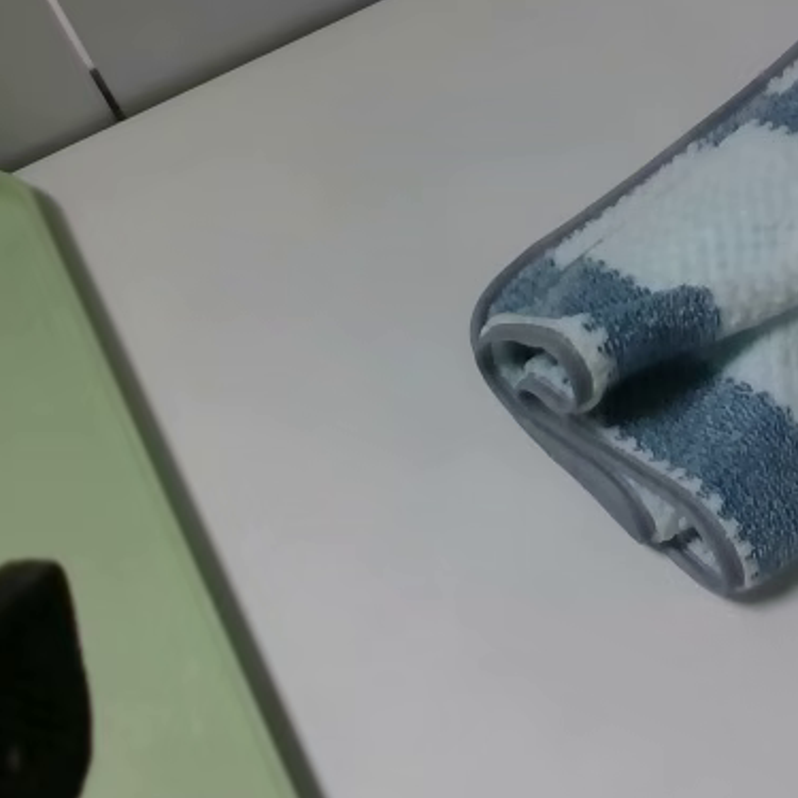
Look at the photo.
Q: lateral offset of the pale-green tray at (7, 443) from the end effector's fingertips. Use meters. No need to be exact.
0.22 to the left

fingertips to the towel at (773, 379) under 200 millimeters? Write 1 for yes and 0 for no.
0

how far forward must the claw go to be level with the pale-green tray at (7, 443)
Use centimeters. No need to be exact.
34

